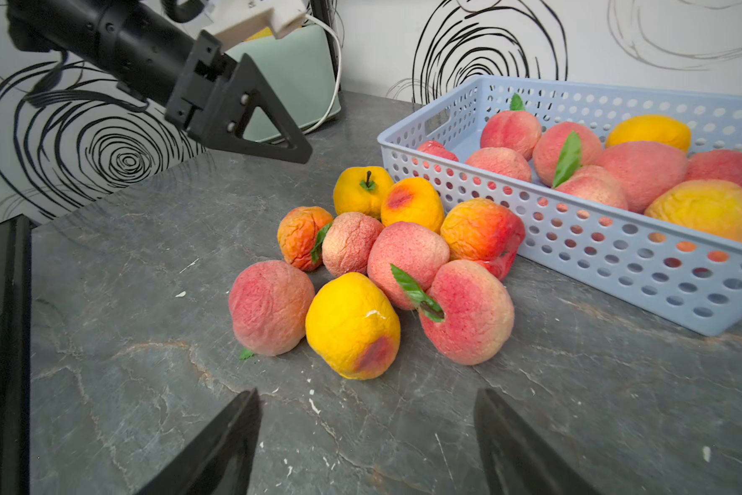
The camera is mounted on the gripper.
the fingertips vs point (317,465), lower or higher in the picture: higher
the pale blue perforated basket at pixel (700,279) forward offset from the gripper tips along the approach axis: 99 mm
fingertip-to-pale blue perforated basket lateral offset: right by 225 mm
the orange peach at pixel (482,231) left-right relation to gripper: right
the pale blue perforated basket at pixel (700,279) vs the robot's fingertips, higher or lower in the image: higher
